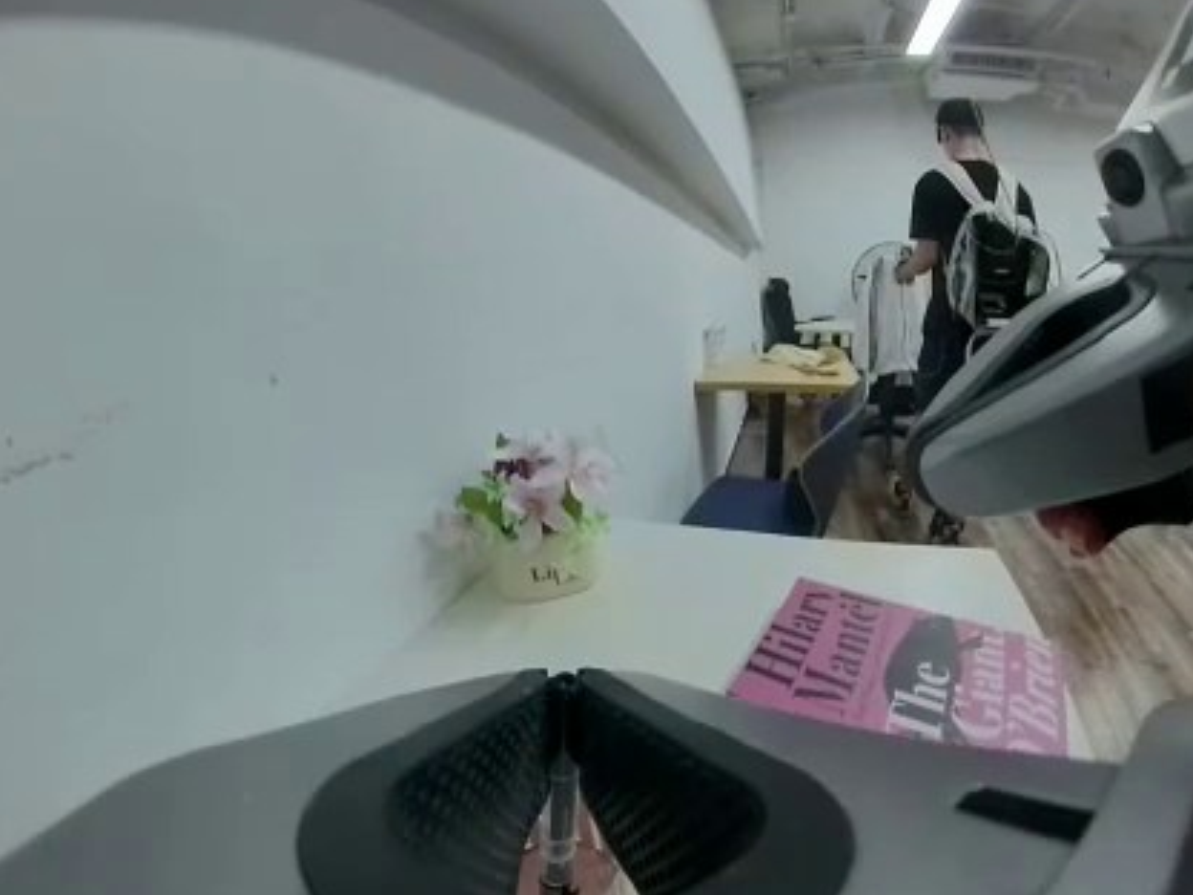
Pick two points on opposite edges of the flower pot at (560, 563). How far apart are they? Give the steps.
True span: about 12.3 cm
Edge pixels: (491, 576), (601, 558)
Span in the image = sqrt((601 - 491)^2 + (576 - 558)^2) = 111 px
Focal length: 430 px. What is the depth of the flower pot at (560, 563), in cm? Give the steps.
Depth = focal length * true span / span in the image = 430 * 12.3 / 111 = 47.6 cm
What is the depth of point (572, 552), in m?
0.448
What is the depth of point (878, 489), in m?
2.222
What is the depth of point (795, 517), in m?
1.209
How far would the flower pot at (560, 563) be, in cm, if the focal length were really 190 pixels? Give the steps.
Depth = focal length * true span / span in the image = 190 * 12.3 / 111 = 21.1 cm
